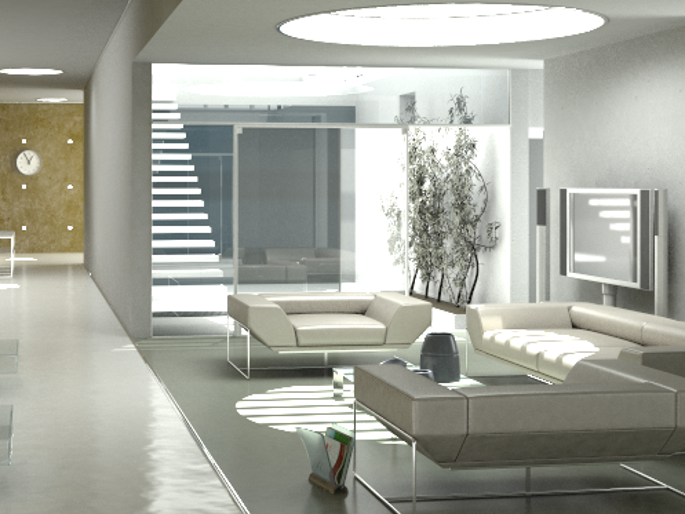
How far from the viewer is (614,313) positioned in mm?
8991

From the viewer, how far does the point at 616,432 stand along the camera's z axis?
18.6ft

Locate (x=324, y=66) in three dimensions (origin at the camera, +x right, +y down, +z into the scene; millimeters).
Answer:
(-179, -1911, 12233)

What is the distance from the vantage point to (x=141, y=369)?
986 centimetres

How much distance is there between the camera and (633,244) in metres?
9.83

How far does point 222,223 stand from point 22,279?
26.4ft

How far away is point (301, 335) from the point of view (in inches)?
373

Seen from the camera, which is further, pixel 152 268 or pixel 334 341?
pixel 152 268

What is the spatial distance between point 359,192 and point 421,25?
2345 mm

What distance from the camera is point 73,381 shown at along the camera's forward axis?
30.4 ft

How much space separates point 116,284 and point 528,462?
354 inches

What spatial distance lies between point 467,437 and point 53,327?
8.04m

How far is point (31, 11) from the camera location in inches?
485

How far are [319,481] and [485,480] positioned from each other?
862 millimetres

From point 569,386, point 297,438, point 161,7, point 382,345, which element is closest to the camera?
point 569,386

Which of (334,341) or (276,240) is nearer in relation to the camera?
(334,341)

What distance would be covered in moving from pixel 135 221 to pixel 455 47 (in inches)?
139

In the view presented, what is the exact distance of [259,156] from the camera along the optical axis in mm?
12087

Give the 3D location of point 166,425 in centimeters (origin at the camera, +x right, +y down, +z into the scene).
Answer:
(-110, 105, 763)

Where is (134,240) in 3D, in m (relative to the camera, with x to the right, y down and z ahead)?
(-2.04, -0.16, 11.86)

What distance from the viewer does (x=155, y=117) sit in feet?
38.9

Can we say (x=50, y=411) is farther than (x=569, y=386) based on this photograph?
Yes

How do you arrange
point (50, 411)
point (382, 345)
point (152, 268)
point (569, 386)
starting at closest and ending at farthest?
point (569, 386) → point (50, 411) → point (382, 345) → point (152, 268)
